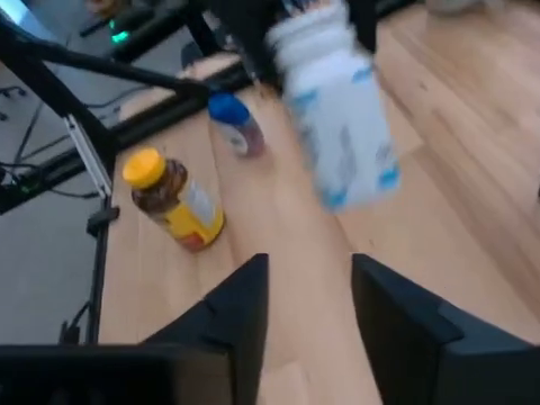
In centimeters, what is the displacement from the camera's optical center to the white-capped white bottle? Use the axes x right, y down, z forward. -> [2.2, -4.2, 15.1]
